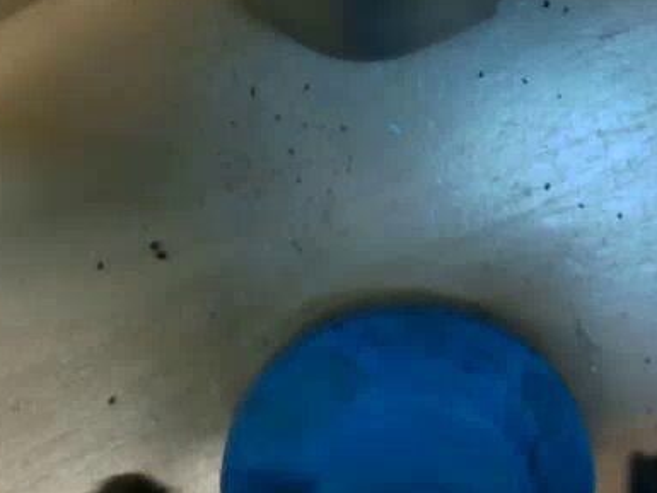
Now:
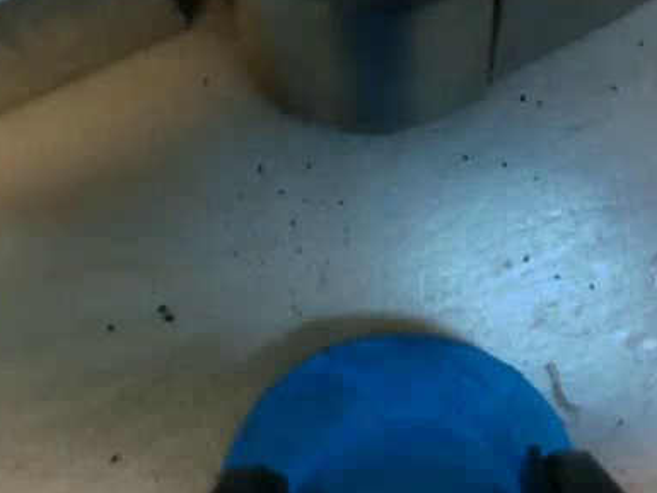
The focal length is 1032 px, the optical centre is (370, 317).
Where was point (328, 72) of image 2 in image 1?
[306, 2]
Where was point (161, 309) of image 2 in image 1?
[153, 246]
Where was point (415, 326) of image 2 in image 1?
[426, 261]
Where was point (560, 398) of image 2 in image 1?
[581, 335]
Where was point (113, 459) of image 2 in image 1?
[110, 401]
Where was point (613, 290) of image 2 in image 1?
[644, 219]
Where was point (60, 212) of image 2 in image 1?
[40, 142]
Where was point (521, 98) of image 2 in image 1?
[544, 4]
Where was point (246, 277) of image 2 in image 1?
[242, 210]
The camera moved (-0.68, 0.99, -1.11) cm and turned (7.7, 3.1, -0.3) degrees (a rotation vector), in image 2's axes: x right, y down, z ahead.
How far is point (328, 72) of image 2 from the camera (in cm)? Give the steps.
Same point in image 1: (306, 2)
Lens distortion: small
Corrected for the turn = (306, 2) rotated by (-7.7, -3.1, 0.3) degrees = (254, 147)
Disparity in y = 147 - 72 = 75 px
Pixels from centre = 147 - 317 = -170 px
Depth = (focal length * move down - pixels from centre * move ahead) / disparity = (1032 * 0.99 - (-170) * (-1.11)) / 75 = (1021.68 - 188.7) / 75 = 832.98 / 75 = 11.1 cm
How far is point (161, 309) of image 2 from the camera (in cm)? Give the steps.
Same point in image 1: (153, 246)
Lens distortion: small
Corrected for the turn = (153, 246) rotated by (-7.7, -3.1, 0.3) degrees = (94, 384)
Disparity in y = 384 - 309 = 75 px
Pixels from centre = 384 - 317 = 67 px
Depth = (focal length * move down - pixels from centre * move ahead) / disparity = (1032 * 0.99 - 67 * (-1.11)) / 75 = (1021.68 - (-74.37)) / 75 = 1096.05 / 75 = 14.6 cm
